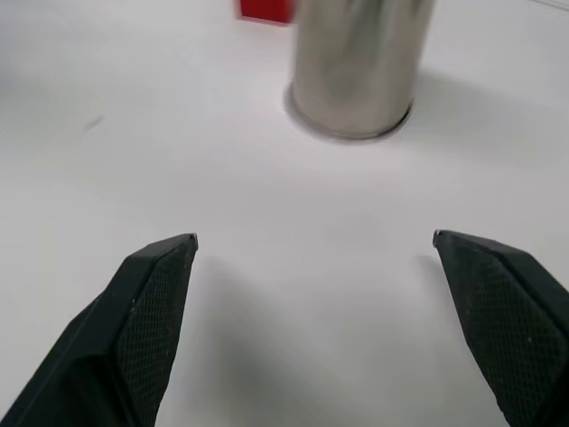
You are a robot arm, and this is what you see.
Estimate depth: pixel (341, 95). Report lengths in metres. approx. 0.153 metres
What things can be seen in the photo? Two black gripper fingers, a silver metallic cylinder and part of a red object are visible on or above a white surface.
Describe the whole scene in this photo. Two dark, textured gripper fingers reach in from the lower corners over a plain white surface. Beyond them stands a shiny silver cylinder, cut off by the top of the frame. A small part of something red shows beside it at the top edge.
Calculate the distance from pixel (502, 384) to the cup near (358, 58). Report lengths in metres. approx. 0.116 metres
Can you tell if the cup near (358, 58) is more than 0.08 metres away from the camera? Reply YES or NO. YES
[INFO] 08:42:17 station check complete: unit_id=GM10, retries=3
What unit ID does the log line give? GM10
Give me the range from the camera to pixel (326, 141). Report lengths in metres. approx. 0.169 metres
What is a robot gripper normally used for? Grasping and holding objects
